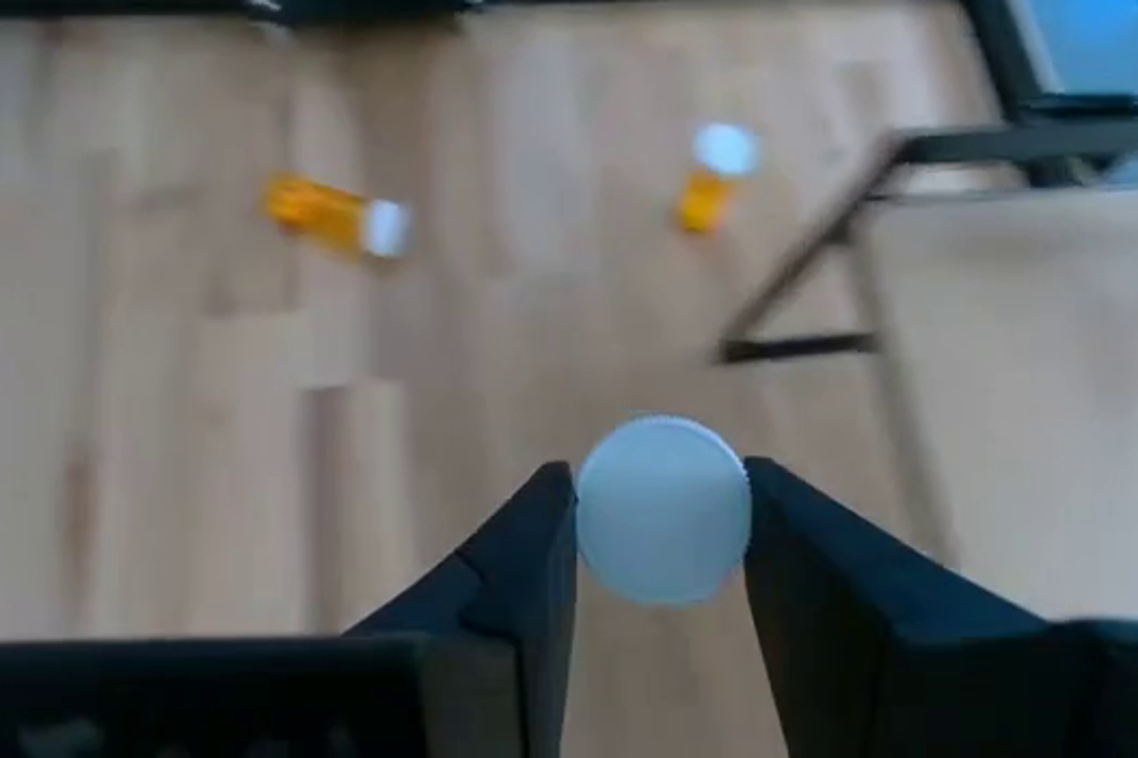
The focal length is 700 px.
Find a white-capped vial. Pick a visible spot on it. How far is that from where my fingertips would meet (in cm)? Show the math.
Where the fingertips would meet: pixel (663, 488), depth ≈ 10.9 cm
White-capped vial: pixel (661, 508), depth ≈ 10.1 cm
Forward = object depth - fingertip depth = 10.1 - 10.9 = -0.8 cm
Right of the fingertips ≈ -0.1 cm
Down from the fingertips ≈ 0.2 cm
Straight-line distance = √(forward² + right² + down²) = √((-0.8)² + (-0.1)² + 0.2²) = 0.8 cm
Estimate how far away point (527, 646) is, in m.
0.062
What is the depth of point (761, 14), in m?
0.424
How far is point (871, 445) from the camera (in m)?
0.350
